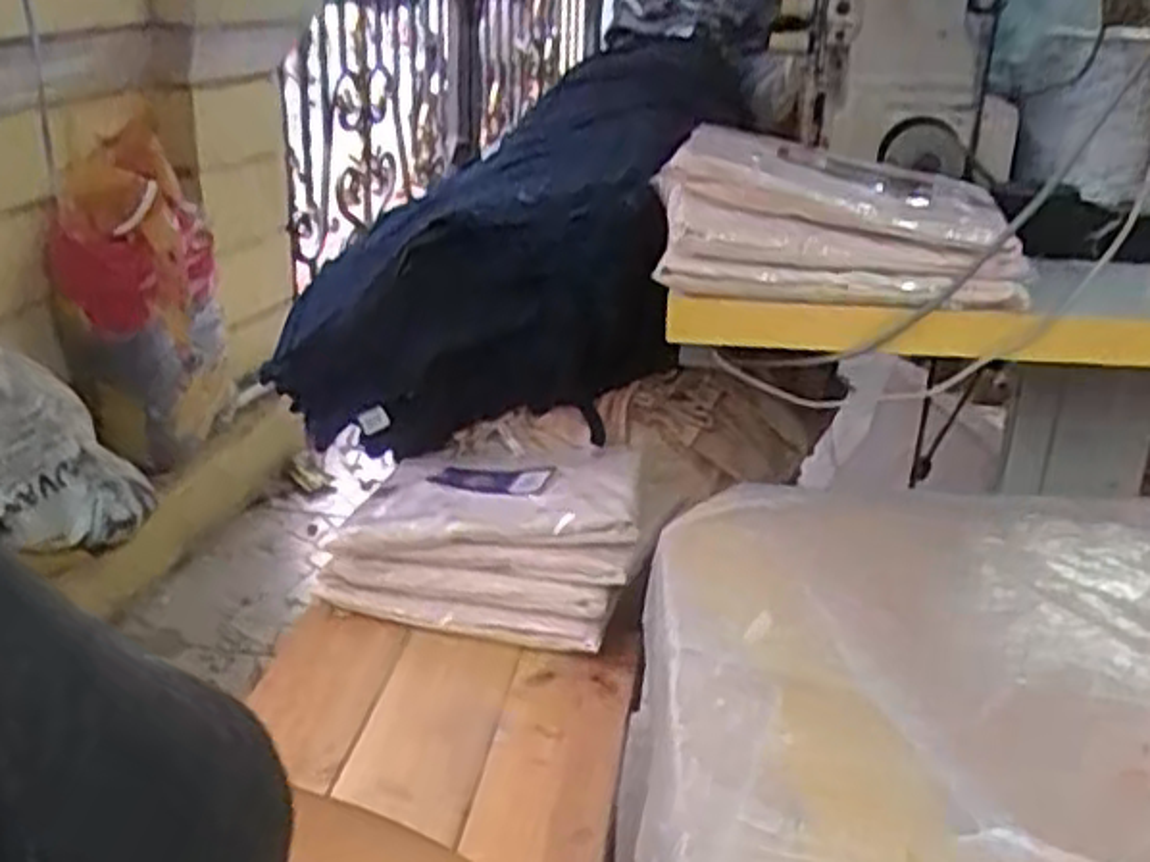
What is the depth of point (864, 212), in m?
0.80
